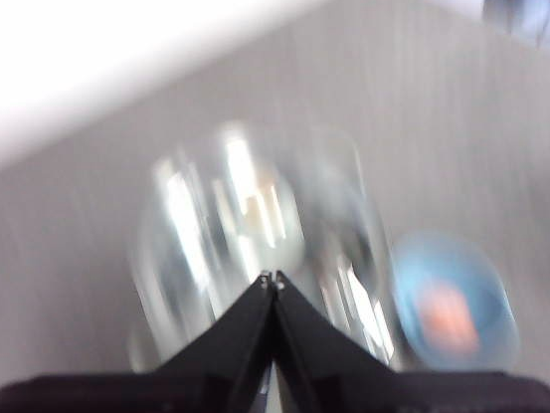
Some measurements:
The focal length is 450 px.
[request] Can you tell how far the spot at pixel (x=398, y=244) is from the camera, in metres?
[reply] Looks like 0.561 m.
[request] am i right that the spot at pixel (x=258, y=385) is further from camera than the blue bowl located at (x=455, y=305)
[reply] No
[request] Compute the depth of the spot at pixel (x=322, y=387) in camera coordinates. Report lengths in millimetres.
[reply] About 67 mm from the camera.
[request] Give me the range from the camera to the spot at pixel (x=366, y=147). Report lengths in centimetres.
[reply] Close to 67.1 cm.
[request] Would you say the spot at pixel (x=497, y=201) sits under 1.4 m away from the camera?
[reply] Yes
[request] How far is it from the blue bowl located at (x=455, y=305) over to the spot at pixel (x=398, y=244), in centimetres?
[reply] Close to 10.2 cm.
